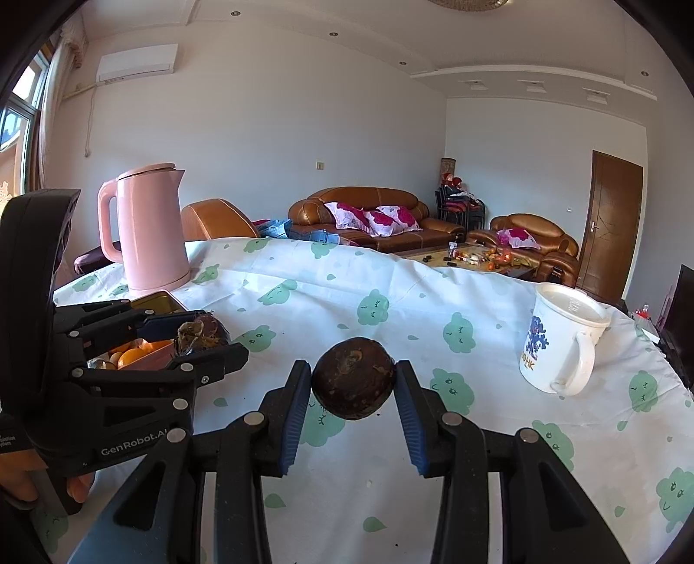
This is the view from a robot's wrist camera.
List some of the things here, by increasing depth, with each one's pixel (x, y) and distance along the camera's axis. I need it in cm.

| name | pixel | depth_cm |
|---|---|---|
| orange fruit | [130, 355] | 18.7 |
| white mug | [558, 354] | 19.8 |
| pink electric kettle | [153, 255] | 36.7 |
| brown leather armchair | [213, 218] | 128.2 |
| wooden coffee table | [433, 257] | 184.3 |
| pink floral pillow | [346, 216] | 244.5 |
| brown leather sofa | [310, 213] | 250.0 |
| brown leather sofa | [559, 250] | 256.7 |
| pink floral pillow | [381, 224] | 265.1 |
| pink floral pillow | [516, 237] | 274.3 |
| pink floral pillow | [401, 215] | 297.9 |

